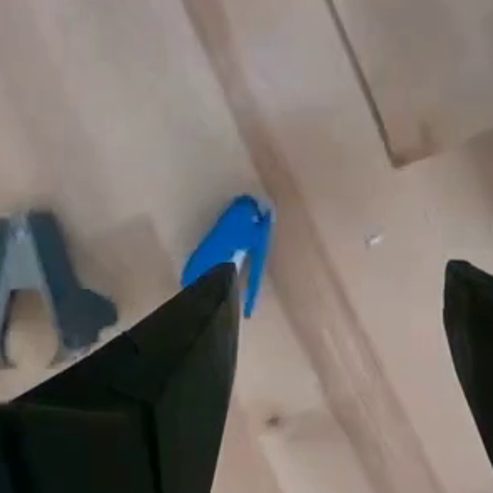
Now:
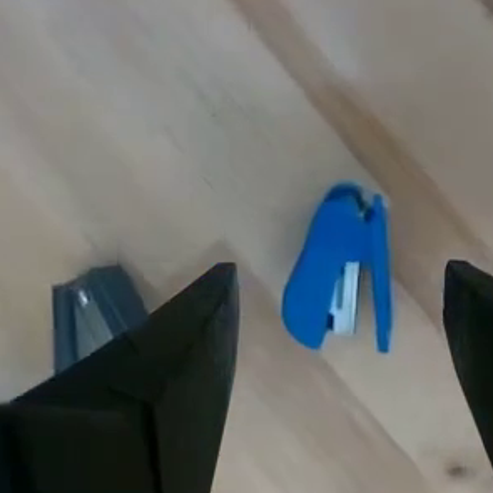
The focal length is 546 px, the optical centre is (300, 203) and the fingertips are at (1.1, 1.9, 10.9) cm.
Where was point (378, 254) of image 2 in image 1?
[260, 250]
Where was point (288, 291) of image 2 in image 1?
[189, 264]
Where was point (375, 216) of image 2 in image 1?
[264, 223]
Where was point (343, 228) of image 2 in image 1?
[240, 226]
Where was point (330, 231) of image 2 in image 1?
[230, 226]
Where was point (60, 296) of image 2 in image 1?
out of view
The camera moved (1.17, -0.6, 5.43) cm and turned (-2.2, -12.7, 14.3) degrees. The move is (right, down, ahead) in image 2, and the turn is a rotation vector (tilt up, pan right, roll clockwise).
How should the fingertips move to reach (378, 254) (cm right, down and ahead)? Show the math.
Match in image 1: (260, 250)
Lens distortion: small
Without the rotation = (260, 250) rotated by (2.2, 12.7, -14.3) degrees = (391, 223)
Disparity in y = 223 - 254 = -31 px
Pixels from centre = 223 - 203 = 20 px
Depth = (focal length · move down - pixels from centre · move ahead) / disparity = (546 · (-0.6) - 20 · 5.43) / (-31) = (-327.6 - 108.6) / (-31) = -436.2 / (-31) = 14.1 cm
Right of the camera = (x - centre x) · depth / focal length = (378 - 300) · 14.1 / 546 = 2.0 cm
Down from the camera = (y - centre y) · depth / focal length = (254 - 203) · 14.1 / 546 = 1.3 cm
From the fingertips = (right, down, depth) - fingertips = (2.0, 1.3, 14.1) - (1.1, 1.9, 10.9) = (0.9, -0.6, 3.2) cm
Would closing now pinch that exact spot? no
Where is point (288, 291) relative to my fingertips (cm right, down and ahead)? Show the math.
Match in image 1: (189, 264)
Lens distortion: small
Without the rotation = (189, 264) rotated by (2.2, 12.7, -14.3) degrees = (326, 252)
Disparity in y = 252 - 291 = -39 px
Pixels from centre = 252 - 203 = 49 px
Depth = (focal length · move down - pixels from centre · move ahead) / disparity = (546 · (-0.6) - 49 · 5.43) / (-39) = (-327.6 - 266.07) / (-39) = -593.67 / (-39) = 15.2 cm
Right of the camera = (x - centre x) · depth / focal length = (288 - 300) · 15.2 / 546 = -0.3 cm
Down from the camera = (y - centre y) · depth / focal length = (291 - 203) · 15.2 / 546 = 2.4 cm
From the fingertips = (right, down, depth) - fingertips = (-0.3, 2.4, 15.2) - (1.1, 1.9, 10.9) = (-1.4, 0.5, 4.3) cm
Would closing now pinch that exact spot? no
